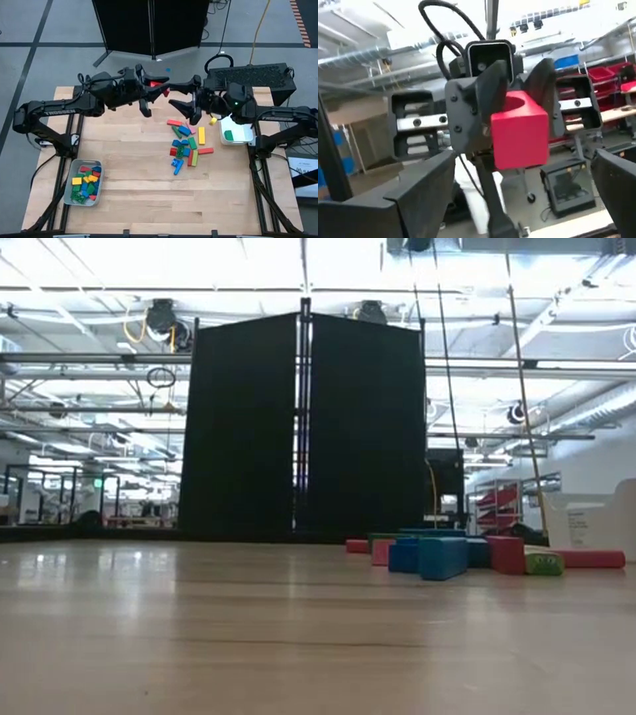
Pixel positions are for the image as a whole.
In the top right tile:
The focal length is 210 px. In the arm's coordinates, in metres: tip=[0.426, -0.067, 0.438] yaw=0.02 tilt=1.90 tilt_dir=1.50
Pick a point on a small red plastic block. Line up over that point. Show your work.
Small red plastic block: at (519, 131)
Spot straight below the gripper: (526, 155)
Gap right in the picture ≈ 0.001 m
Gap up in the picture ≈ 0.005 m
Picture right, in the arm's axes = (cos(yaw), sin(yaw)) = (cos(0.02), sin(0.02)) = (1.000, 0.020)
Picture up, in the arm's axes = (-sin(yaw), cos(yaw)) = (-0.020, 1.000)
Move = gap right × picture right + gap up × picture up = 0.001 × (1.000, 0.020) + 0.005 × (-0.020, 1.000) = (0.001, 0.005) m
Target = tip + move = (0.426, -0.067) + (0.001, 0.005) = (0.427, -0.062) m
Length of the move = √(0.001² + 0.005²) = 0.005 m
Lined up already (within 0.02 m)? 0.005 < 0.02, so yes
